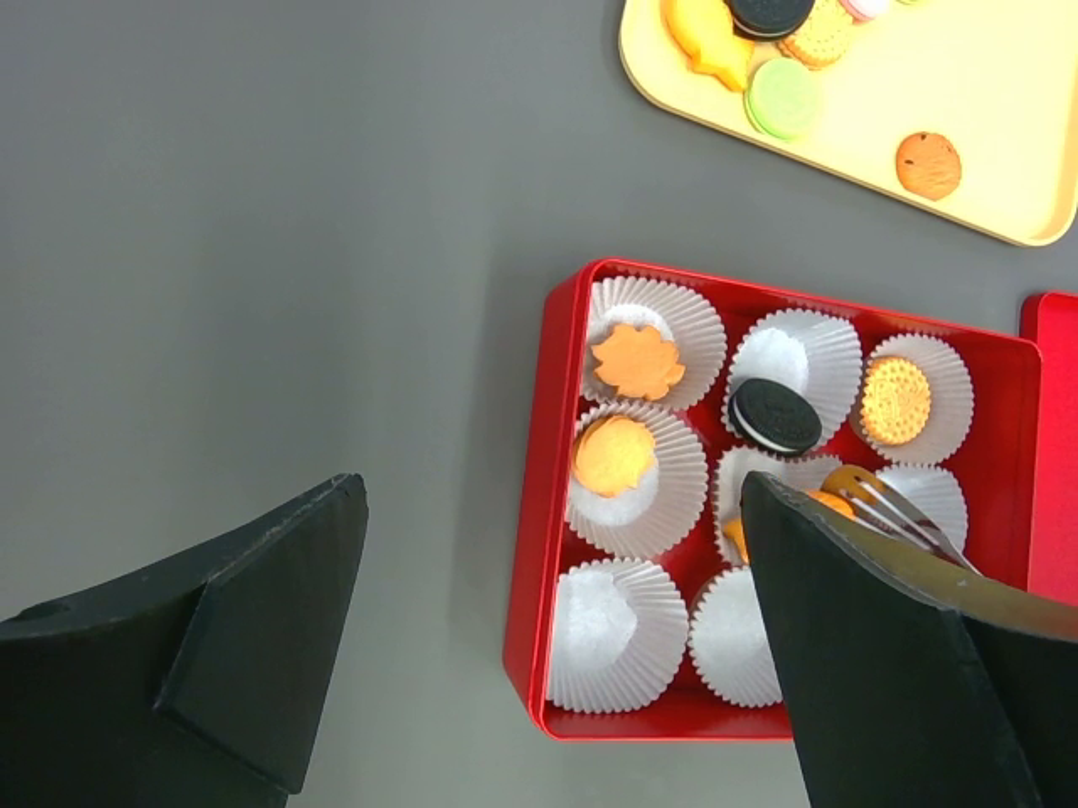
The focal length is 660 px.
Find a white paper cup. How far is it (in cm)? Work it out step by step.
Position in the image: (619, 610)
Opposite edges: (613, 711), (625, 562)
Size in pixels = √((625 − 613)² + (711 − 562)²) = 149 px
Actual size ≈ 6.8 cm
Depth = focal length × actual size ÷ size in pixels = 660 × 6.8 ÷ 149 = 30.1 cm
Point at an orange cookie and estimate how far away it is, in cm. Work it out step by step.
Position in the image: (637, 362)
Opposite edges: (610, 335), (666, 391)
Size in pixels = √((666 − 610)² + (391 − 335)²) = 79 px
Actual size ≈ 3.8 cm
Depth = focal length × actual size ÷ size in pixels = 660 × 3.8 ÷ 79 = 31.7 cm
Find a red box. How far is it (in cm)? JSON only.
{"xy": [994, 463], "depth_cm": 34.6}
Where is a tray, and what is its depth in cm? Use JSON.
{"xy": [979, 74], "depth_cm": 39.9}
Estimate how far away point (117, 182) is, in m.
0.28
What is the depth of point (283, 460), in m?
0.29
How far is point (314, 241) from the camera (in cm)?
29.8
